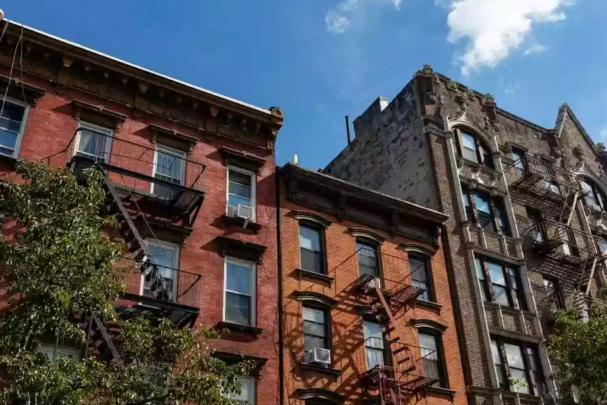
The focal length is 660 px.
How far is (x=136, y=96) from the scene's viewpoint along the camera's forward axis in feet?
69.8

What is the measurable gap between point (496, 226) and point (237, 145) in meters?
12.1

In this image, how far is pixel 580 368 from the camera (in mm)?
19405

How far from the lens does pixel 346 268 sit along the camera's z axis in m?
22.4

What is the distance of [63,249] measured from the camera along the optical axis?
11.6 m

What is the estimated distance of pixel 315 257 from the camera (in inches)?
878

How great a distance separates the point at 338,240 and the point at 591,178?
18.0 metres

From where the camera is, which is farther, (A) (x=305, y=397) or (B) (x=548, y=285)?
(B) (x=548, y=285)

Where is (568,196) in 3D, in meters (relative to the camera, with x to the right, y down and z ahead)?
(12.35, -0.28, 31.53)

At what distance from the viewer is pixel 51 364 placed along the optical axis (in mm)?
10530

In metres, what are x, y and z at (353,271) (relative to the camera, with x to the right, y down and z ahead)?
(1.70, 2.35, 22.59)

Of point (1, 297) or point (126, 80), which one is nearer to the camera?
point (1, 297)

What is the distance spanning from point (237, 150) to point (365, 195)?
16.5 ft

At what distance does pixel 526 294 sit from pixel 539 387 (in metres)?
3.82

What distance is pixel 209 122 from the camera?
22368 mm

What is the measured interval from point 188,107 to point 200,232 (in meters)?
4.70

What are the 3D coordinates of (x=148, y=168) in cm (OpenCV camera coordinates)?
(-475, -103, 2003)

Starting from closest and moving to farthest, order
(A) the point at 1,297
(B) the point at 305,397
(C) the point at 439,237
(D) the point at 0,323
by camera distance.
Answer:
(D) the point at 0,323 → (A) the point at 1,297 → (B) the point at 305,397 → (C) the point at 439,237

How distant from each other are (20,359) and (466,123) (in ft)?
77.9

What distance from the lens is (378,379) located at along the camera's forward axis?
19848 millimetres

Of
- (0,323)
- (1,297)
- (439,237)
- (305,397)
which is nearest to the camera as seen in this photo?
(0,323)

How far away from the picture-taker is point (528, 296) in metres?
26.6

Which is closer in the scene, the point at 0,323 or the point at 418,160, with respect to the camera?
the point at 0,323
